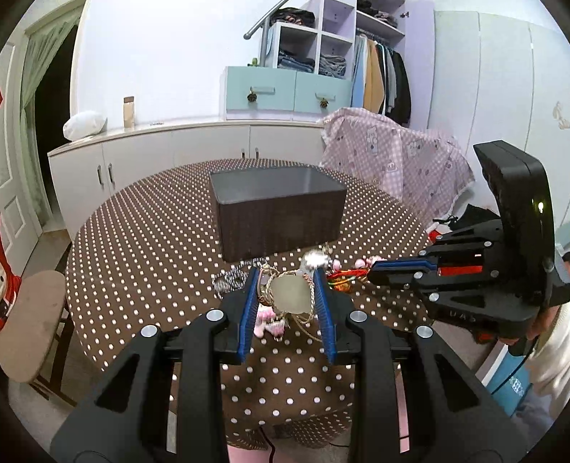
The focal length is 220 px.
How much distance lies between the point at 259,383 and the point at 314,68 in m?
1.332

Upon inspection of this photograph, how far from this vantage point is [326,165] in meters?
1.166

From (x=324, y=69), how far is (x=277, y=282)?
134.6 centimetres

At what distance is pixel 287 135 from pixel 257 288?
3.503 feet

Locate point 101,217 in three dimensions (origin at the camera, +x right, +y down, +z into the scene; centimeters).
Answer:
(-29.0, -1.7, 26.3)

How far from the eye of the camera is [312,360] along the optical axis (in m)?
0.137

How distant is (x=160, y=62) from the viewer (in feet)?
3.011

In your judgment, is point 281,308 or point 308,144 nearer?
point 281,308

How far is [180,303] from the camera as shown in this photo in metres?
0.167

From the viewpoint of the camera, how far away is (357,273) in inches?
7.67

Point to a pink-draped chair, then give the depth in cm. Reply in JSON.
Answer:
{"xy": [394, 158], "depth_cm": 77.0}

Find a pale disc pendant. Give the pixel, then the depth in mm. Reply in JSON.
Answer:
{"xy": [290, 294], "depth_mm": 114}

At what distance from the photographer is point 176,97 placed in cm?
109.8

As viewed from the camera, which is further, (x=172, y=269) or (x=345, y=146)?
(x=345, y=146)

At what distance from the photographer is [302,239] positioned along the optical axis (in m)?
0.243

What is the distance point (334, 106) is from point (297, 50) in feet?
1.614

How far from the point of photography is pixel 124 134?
746 millimetres

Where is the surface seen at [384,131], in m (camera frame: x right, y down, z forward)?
(0.414, -0.414, 0.795)

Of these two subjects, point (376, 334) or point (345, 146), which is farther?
point (345, 146)

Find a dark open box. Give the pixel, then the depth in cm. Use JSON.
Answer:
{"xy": [279, 209], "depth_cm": 21.0}
